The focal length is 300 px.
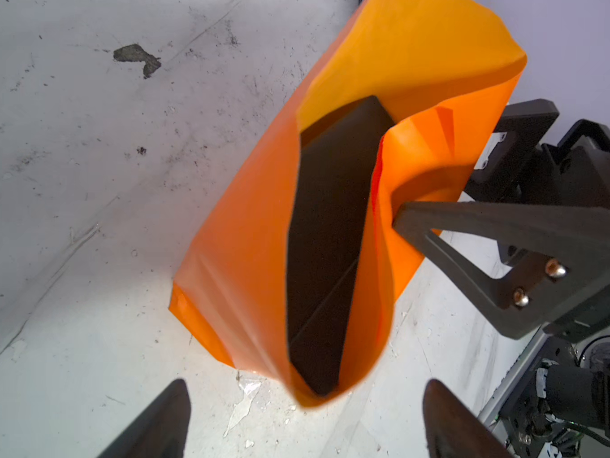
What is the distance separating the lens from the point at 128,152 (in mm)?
226

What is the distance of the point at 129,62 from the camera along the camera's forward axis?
0.238 meters

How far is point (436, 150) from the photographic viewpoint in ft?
0.486

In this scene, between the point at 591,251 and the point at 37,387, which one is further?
the point at 37,387

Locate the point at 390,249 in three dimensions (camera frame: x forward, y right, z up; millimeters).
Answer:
(145, 41, -9)

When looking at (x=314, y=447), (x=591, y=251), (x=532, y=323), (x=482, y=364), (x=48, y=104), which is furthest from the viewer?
(x=482, y=364)

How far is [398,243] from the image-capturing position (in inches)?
5.86

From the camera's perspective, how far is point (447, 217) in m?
0.129

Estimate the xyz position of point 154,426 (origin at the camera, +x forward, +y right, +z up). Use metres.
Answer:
(0.076, -0.037, -0.046)

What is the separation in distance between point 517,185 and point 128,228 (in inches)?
10.38

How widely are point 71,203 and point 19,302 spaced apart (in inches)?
2.44

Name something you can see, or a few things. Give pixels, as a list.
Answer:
- gift box (330, 239)
- paper (242, 248)

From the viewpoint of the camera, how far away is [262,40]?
30.3 cm

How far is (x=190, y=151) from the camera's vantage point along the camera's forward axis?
24.7cm

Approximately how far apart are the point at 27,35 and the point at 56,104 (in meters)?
0.049

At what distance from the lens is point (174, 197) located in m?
0.235

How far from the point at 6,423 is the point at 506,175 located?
0.322 m
